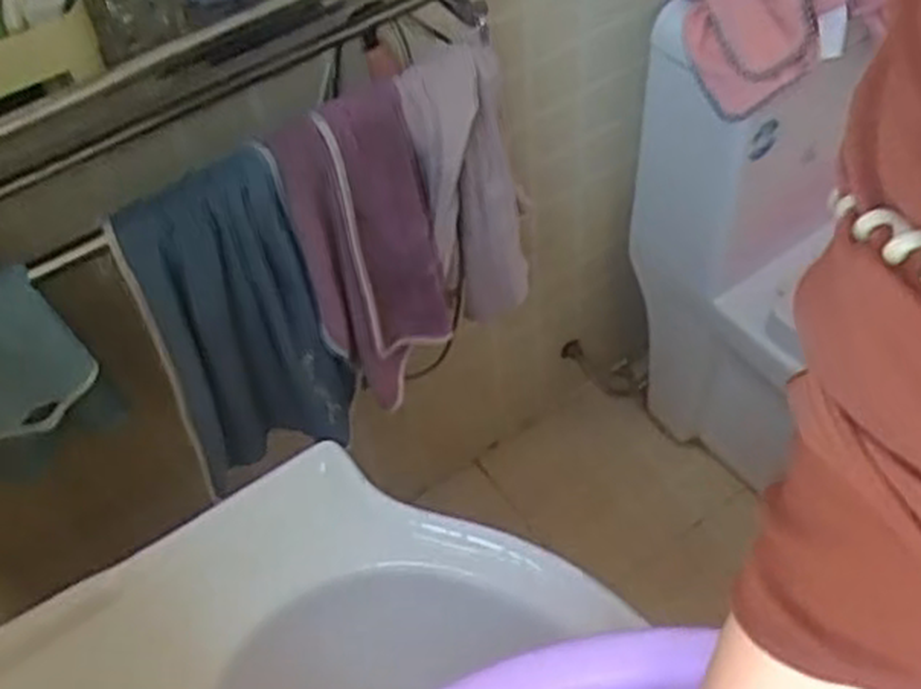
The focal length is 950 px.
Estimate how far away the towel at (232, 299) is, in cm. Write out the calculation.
Edge pixels: (231, 153), (346, 444)
Actual size ≈ 27.7 cm
Apparent size = √((346 - 231)² + (444 - 153)²) = 313 px
Depth = focal length · actual size / apparent size = 950 · 27.7 / 313 = 84.1 cm
